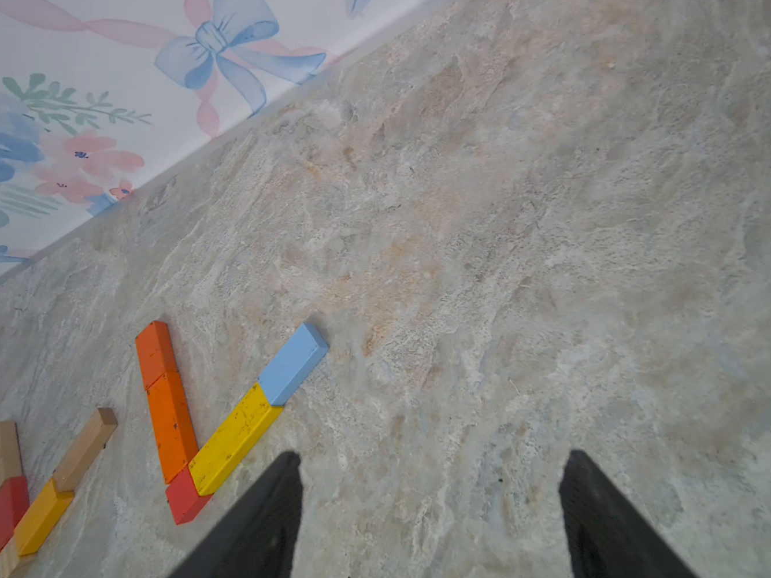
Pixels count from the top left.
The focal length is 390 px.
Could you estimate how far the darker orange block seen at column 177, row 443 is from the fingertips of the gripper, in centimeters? around 35.3 centimetres
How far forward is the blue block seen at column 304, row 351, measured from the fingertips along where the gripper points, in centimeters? around 19.0 centimetres
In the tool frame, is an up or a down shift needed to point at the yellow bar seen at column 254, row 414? down
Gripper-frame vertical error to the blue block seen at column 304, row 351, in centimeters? down: 12.5 centimetres
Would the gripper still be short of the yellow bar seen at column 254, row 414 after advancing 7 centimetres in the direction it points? yes
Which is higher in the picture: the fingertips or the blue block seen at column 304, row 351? the blue block seen at column 304, row 351
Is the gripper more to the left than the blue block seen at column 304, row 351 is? no
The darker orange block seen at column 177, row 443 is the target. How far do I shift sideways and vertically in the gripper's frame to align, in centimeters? left: 22.9 centimetres, down: 20.6 centimetres
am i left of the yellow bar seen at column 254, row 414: no
